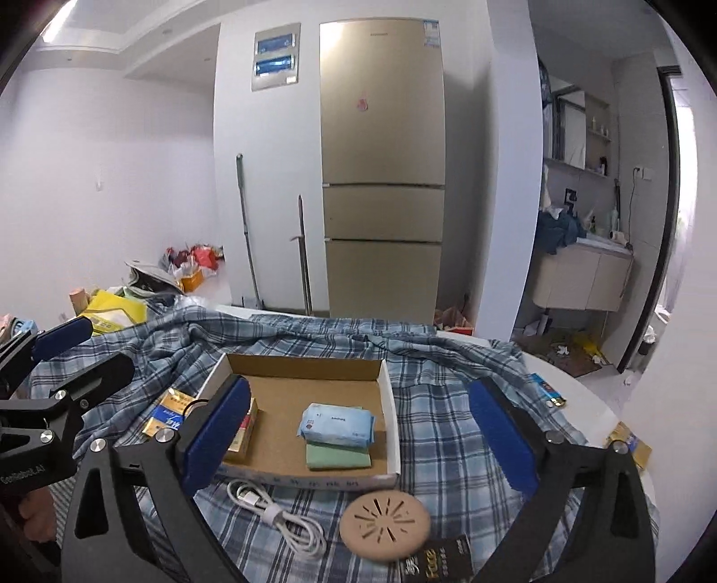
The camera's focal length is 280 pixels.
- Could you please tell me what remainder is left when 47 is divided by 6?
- The remainder is 5 when 47 is divided by 6.
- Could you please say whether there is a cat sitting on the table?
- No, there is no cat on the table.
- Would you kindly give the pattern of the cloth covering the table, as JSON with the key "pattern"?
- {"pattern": "plaid"}
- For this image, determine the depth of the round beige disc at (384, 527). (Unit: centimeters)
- About 18.1cm.
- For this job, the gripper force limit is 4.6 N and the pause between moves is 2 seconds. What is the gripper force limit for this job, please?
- 4.6 N
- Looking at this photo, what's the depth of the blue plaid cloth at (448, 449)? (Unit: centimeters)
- About 28.5cm.
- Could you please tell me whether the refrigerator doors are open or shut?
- They are shut.
